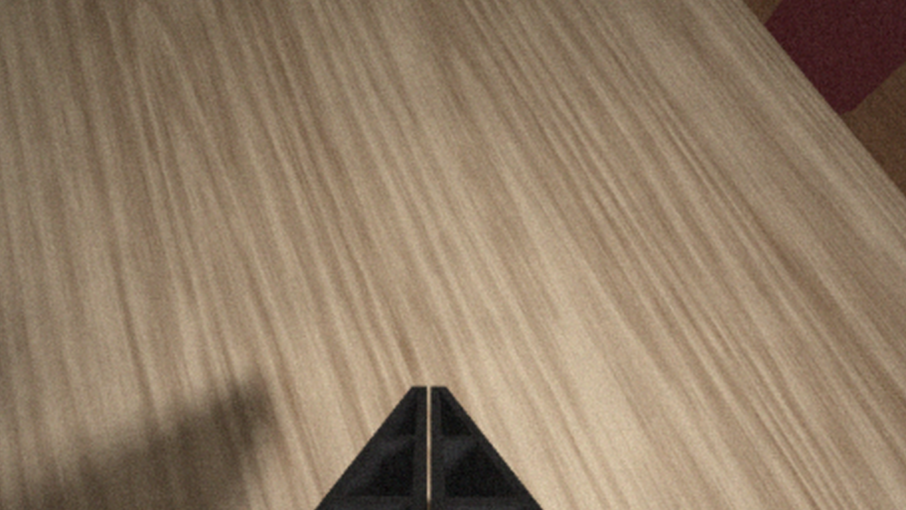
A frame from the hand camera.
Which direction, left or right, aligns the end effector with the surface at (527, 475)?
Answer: It's right for the surface at (527, 475).
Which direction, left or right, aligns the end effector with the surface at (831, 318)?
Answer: It's right for the surface at (831, 318).
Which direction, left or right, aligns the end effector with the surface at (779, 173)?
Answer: It's right for the surface at (779, 173).
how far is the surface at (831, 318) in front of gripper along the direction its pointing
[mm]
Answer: That'd be 256 millimeters.
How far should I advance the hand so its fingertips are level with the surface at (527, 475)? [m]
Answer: 0.161 meters ahead.
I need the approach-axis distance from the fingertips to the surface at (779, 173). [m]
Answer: Roughly 0.340 meters.
